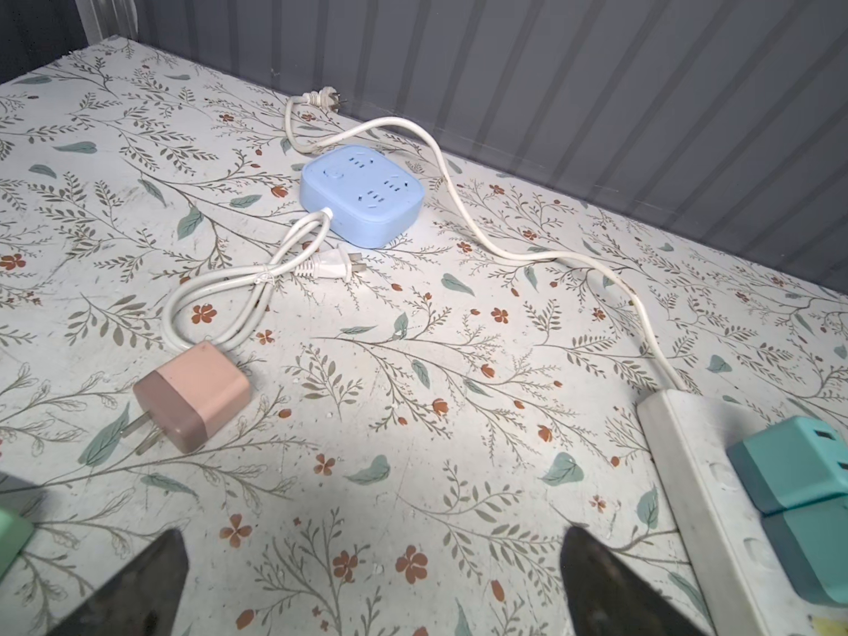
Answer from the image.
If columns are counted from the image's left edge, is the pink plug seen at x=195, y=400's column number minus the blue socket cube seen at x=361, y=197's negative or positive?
Negative
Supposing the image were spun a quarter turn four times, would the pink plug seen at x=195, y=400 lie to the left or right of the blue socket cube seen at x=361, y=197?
Left
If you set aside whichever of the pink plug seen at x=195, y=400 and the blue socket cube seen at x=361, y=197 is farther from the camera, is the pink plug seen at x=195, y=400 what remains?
Yes
